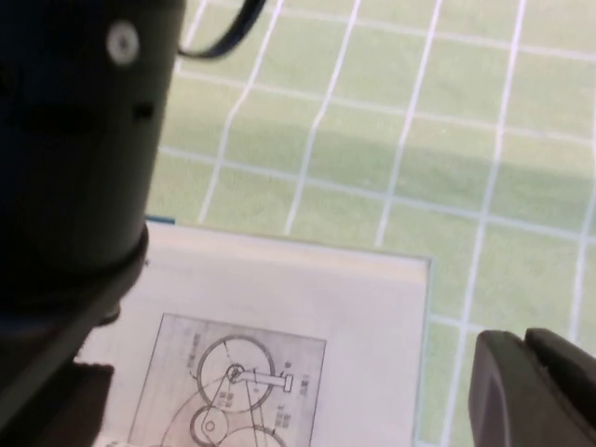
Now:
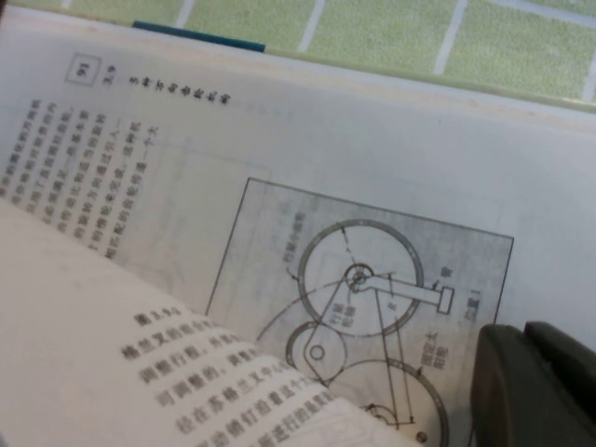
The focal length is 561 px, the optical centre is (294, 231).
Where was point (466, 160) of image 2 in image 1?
[298, 293]
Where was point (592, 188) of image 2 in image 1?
[372, 306]
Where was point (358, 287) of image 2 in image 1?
[235, 379]
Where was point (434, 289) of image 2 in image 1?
[281, 376]
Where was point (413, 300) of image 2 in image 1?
[269, 385]
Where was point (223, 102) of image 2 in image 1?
[146, 264]
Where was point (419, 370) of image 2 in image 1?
[273, 430]
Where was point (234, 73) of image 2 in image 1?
[153, 242]
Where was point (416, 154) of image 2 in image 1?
[268, 290]
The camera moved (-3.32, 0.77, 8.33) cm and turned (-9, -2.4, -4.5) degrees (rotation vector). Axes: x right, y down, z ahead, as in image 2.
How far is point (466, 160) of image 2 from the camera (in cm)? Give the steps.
Same point in image 1: (298, 293)
Lens distortion: small
Corrected for the turn = (298, 293) rotated by (9, 2.4, 4.5) degrees = (320, 206)
Shift in x = 320 - 466 = -146 px
Pixels from centre = 320 - 294 = 26 px
Depth = (focal length * move right - pixels from centre * move ahead) / shift = (561 * (-3.32) - 26 * 8.33) / (-146) = (-1862.52 - 216.58) / (-146) = -2079.1 / (-146) = 14.2 cm
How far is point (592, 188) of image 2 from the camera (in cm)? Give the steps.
Same point in image 1: (372, 306)
Lens distortion: small
Corrected for the turn = (372, 306) rotated by (9, 2.4, 4.5) degrees = (393, 224)
Shift in x = 393 - 592 = -199 px
Pixels from centre = 393 - 294 = 99 px
Depth = (focal length * move right - pixels from centre * move ahead) / shift = (561 * (-3.32) - 99 * 8.33) / (-199) = (-1862.52 - 824.67) / (-199) = -2687.19 / (-199) = 13.5 cm
